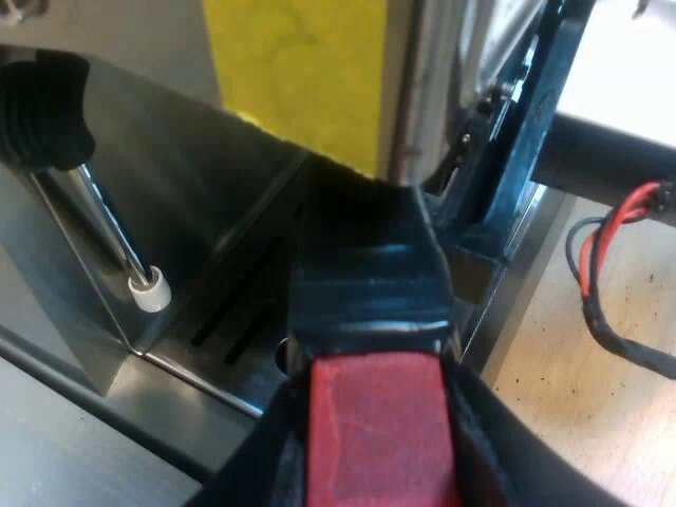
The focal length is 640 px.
[request] Distance from camera: which is greater, the table near 598,391 or the drip tray near 239,322?
[reply] the table
[request] Say the depth of the bare pale wooden tabletop near 548,380.
[reply] 32.4 cm
[request] How far are the drip tray near 239,322 and the surface at 134,335 from each other?
[reply] 4.2 cm
[request] please estimate depth for the surface at 255,285
[reply] 28.7 cm
[request] Checking: how far is the steel espresso machine near 191,180 from my camera right now?
[reply] 25.5 cm
[request] Quick one: the steam wand near 101,218 or the holder handle near 363,300, which is farther out from the camera?
[reply] the steam wand
[request] what depth is the surface at 179,80 at
[reply] 10.6 cm
